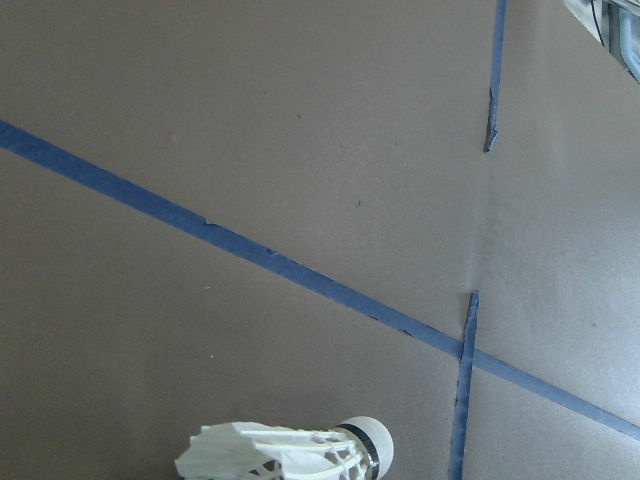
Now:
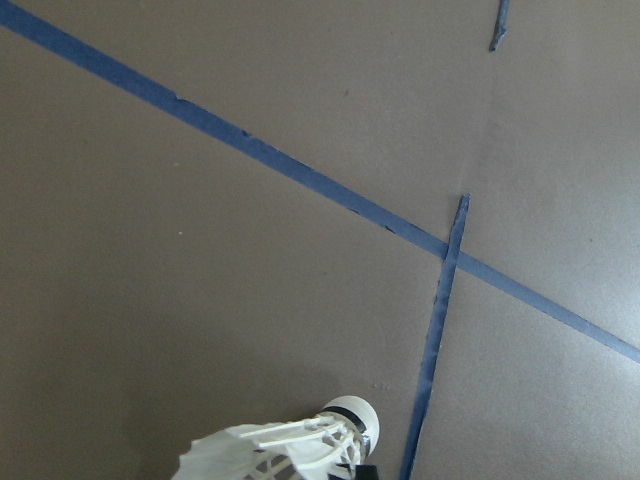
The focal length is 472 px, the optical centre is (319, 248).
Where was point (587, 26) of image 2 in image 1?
[566, 122]
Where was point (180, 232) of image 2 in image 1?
[211, 356]
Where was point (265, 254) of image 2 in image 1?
[292, 370]
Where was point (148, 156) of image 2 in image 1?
[179, 281]
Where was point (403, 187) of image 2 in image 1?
[417, 290]
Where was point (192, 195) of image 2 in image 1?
[221, 317]
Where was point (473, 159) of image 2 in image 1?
[479, 256]
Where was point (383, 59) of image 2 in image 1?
[390, 169]
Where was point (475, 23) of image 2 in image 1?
[469, 129]
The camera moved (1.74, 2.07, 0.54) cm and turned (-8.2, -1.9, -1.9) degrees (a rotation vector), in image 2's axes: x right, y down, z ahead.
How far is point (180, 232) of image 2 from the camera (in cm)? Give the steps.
In image 1: (211, 356)
Lens distortion: small
Corrected for the turn = (211, 356) rotated by (8.2, 1.9, 1.9) degrees = (227, 283)
Disparity in y = 283 - 232 = 51 px
Pixels from centre = 283 - 248 = 35 px
Depth = (focal length × move down - pixels from centre × move ahead) / disparity = (472 × 2.07 - 35 × 0.54) / 51 = (977.04 - 18.9) / 51 = 958.14 / 51 = 18.8 cm
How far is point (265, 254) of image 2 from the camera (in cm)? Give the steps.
In image 1: (292, 370)
Lens distortion: small
Corrected for the turn = (292, 370) rotated by (8.2, 1.9, 1.9) degrees = (305, 299)
Disparity in y = 299 - 254 = 45 px
Pixels from centre = 299 - 248 = 51 px
Depth = (focal length × move down - pixels from centre × move ahead) / disparity = (472 × 2.07 - 51 × 0.54) / 45 = (977.04 - 27.54) / 45 = 949.5 / 45 = 21.1 cm
